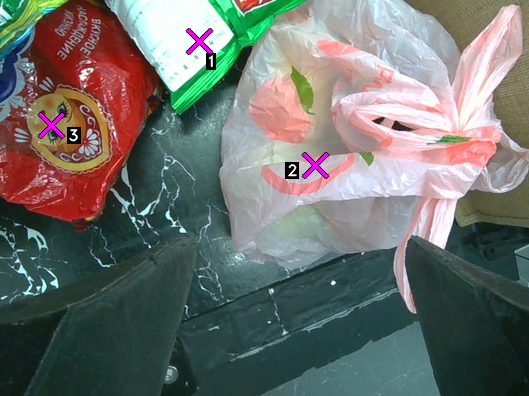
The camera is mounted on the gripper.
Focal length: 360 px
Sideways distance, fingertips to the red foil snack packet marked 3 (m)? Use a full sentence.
In the left-right direction, the red foil snack packet marked 3 is displaced from the claw by 0.201 metres left.

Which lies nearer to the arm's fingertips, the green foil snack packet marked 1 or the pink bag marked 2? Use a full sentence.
Considering the green foil snack packet marked 1 and the pink bag marked 2, the one nearest the gripper tips turns out to be the pink bag.

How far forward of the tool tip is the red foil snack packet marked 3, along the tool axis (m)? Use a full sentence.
The axial distance from the jaws to the red foil snack packet marked 3 is 0.147 metres.

